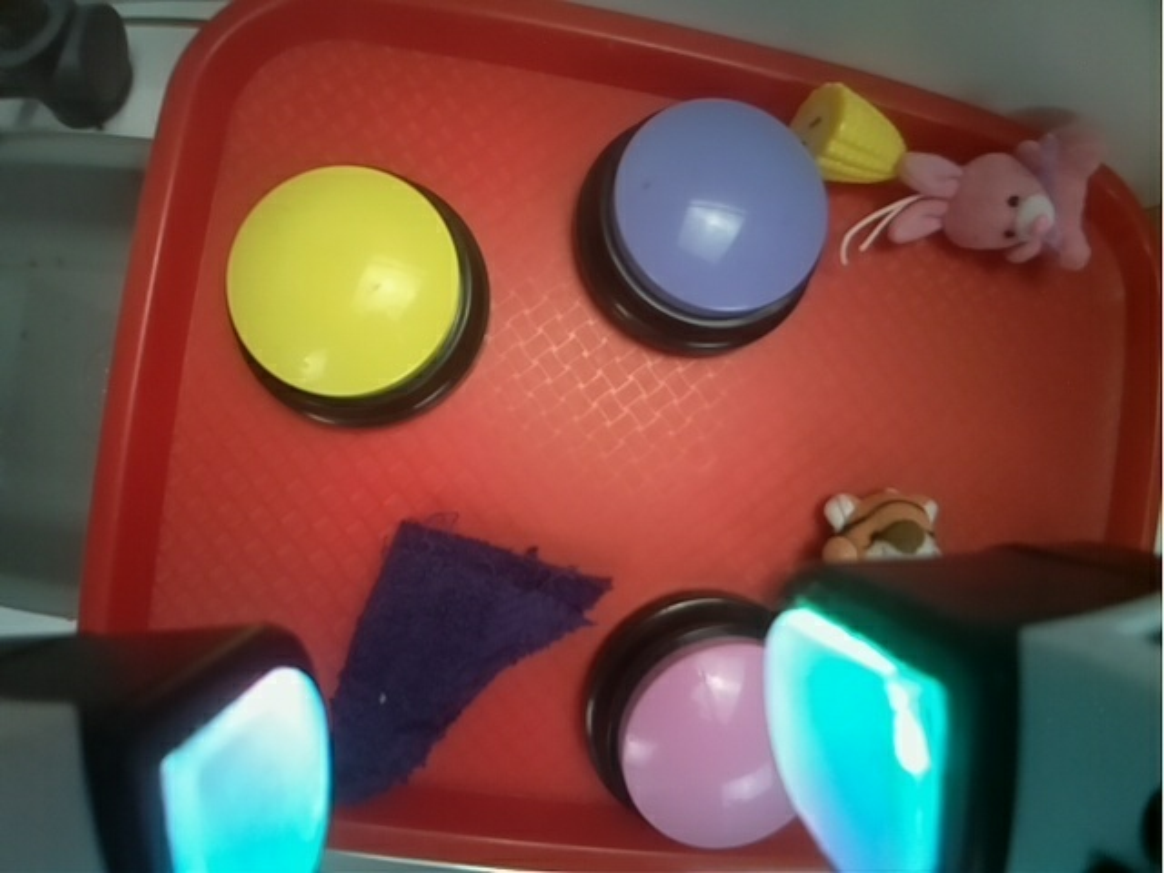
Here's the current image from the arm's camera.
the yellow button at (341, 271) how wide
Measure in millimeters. About 70mm, judging by the image.
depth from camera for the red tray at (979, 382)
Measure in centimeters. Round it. It's roughly 23cm from the lens.
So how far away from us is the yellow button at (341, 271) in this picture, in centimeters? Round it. The depth is 18cm.
